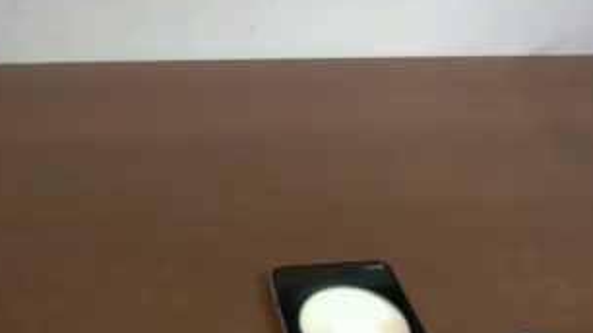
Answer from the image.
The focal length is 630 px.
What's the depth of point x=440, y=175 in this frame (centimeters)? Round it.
48 cm
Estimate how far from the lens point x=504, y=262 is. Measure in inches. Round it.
16 in
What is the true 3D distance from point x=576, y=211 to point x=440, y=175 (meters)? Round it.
0.09 m
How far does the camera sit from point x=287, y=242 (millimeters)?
392 mm
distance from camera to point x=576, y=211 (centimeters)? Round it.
46 cm
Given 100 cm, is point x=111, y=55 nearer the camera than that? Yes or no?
yes
